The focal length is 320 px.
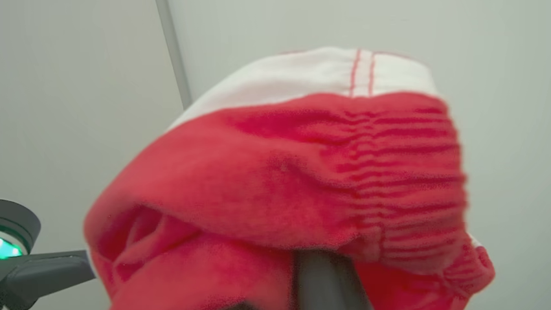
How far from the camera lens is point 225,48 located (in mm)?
670

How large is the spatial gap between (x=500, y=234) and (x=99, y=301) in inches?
28.92

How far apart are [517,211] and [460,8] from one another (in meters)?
0.31

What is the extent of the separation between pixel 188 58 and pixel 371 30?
42.7 cm

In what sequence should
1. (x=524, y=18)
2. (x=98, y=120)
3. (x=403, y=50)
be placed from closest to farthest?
(x=524, y=18) → (x=403, y=50) → (x=98, y=120)

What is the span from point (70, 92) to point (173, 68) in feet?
0.76

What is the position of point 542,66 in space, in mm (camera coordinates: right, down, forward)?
(336, -112, 401)

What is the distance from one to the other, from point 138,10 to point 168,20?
3.01 inches

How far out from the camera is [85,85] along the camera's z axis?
0.57 metres

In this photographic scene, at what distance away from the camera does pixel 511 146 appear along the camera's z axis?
1.493 feet

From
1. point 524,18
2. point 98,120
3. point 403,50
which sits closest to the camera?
point 524,18

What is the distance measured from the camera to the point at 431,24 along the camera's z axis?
45.1 cm

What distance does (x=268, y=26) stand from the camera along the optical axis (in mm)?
592

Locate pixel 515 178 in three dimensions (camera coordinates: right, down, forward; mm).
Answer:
(345, 34, 467)

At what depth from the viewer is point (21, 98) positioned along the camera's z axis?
1.646ft

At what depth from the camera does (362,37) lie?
510 millimetres

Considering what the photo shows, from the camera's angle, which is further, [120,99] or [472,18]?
[120,99]

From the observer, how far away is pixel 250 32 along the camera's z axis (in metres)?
0.62

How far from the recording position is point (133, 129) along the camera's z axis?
2.162 feet

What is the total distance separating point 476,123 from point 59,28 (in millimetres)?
688

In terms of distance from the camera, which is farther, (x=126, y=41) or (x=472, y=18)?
(x=126, y=41)

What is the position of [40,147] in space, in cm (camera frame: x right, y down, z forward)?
(-40.0, -1.2, 52.8)

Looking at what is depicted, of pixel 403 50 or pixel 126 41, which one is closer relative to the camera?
pixel 403 50
